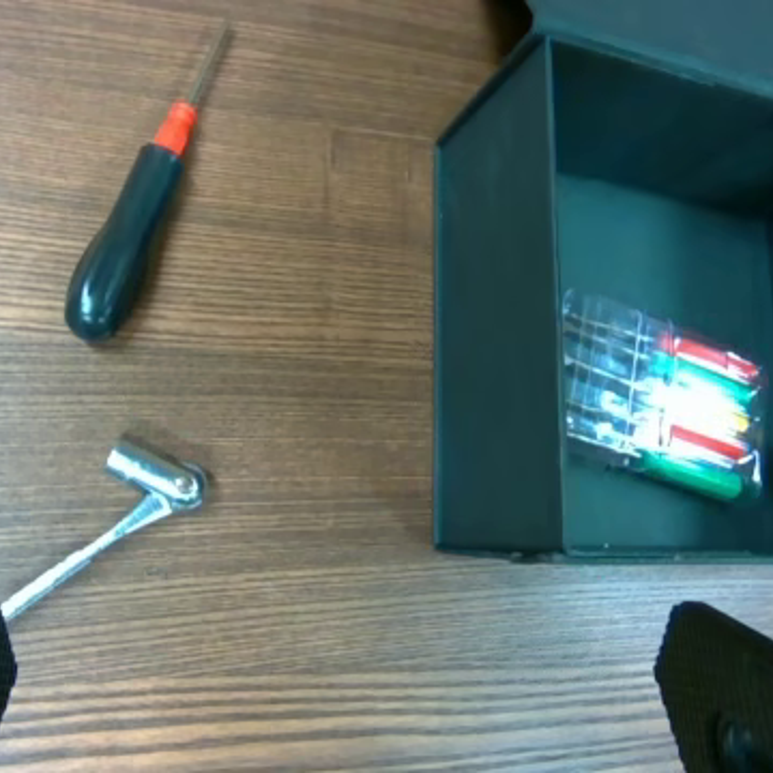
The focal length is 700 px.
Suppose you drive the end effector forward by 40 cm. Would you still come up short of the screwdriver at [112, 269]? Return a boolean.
False
